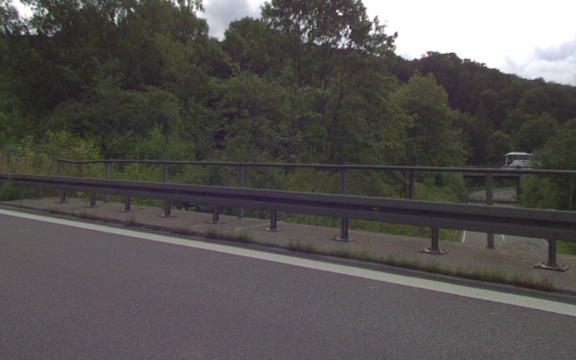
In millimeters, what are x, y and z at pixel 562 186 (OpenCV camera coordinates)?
(32284, 642, 64958)

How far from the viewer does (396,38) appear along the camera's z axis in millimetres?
38805

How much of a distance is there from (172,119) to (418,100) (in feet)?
99.3

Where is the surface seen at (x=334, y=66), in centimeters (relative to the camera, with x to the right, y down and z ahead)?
(315, -741, 3553)

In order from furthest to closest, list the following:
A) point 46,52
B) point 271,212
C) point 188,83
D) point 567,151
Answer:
1. point 567,151
2. point 188,83
3. point 46,52
4. point 271,212

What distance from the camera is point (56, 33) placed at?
35.8m

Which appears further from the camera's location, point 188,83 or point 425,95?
point 425,95

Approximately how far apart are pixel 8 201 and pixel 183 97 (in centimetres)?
2992

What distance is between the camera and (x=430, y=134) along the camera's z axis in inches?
1981

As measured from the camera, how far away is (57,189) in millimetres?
12006

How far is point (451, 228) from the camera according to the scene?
6316 millimetres

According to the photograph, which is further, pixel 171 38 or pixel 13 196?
pixel 171 38

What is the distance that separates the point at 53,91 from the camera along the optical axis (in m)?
35.3

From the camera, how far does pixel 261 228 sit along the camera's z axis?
16.8m

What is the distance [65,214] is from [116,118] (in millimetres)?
16820

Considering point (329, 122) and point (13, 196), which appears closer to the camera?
point (13, 196)

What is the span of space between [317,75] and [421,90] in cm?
2053

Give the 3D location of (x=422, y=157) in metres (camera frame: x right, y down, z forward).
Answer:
(12.21, -2.03, 49.04)

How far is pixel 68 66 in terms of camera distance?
3286cm

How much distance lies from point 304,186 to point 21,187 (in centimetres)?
1391

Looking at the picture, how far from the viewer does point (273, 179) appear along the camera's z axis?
22.7 metres

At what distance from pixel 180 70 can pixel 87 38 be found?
23.3 ft

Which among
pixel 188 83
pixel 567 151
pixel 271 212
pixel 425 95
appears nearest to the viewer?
pixel 271 212
